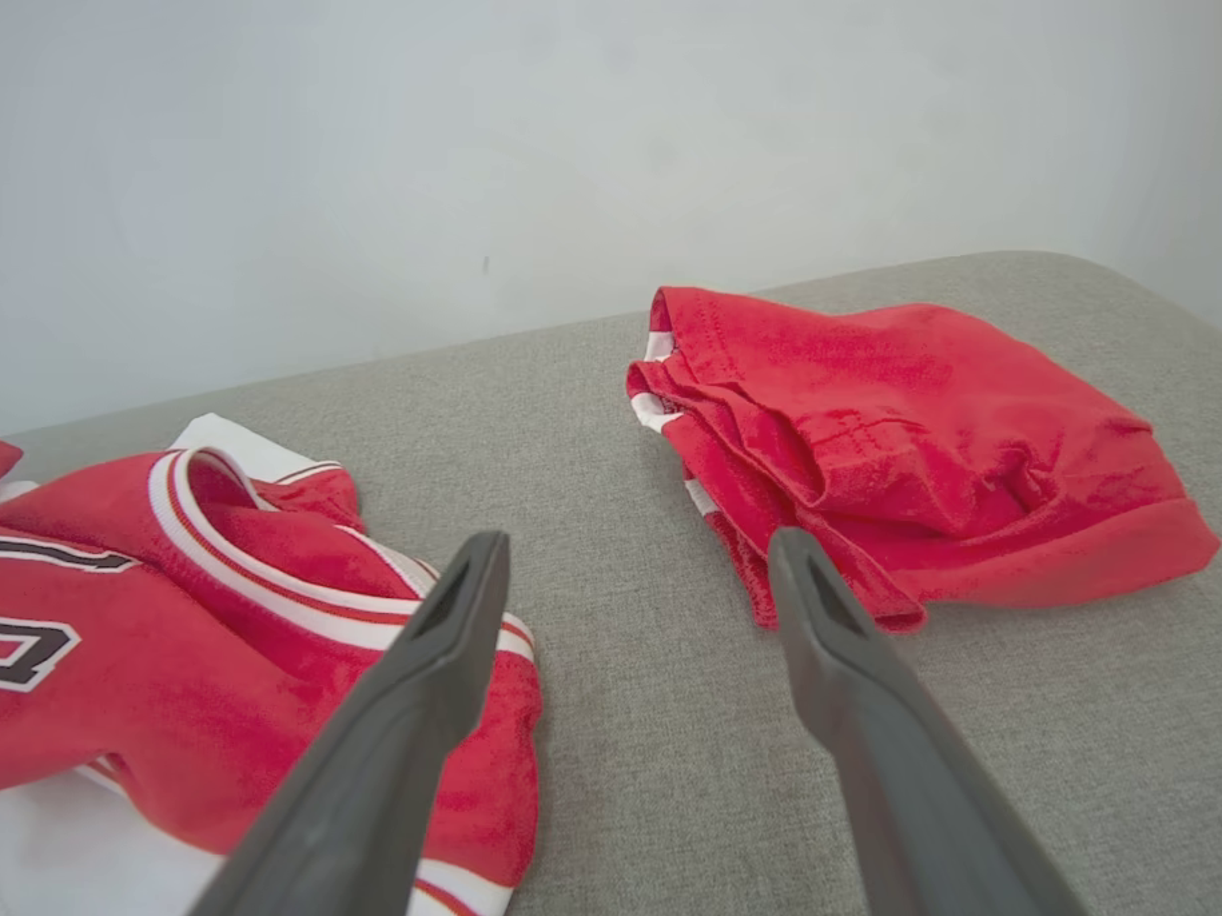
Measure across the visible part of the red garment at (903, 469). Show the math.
Real size: about 15.5 cm
Opposite edges: (680, 454), (1182, 489)
Apparent size = sqrt((1182 - 680)^2 + (489 - 454)^2) = 503 px
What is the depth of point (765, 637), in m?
0.20
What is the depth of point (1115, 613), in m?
0.20
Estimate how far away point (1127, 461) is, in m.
0.19
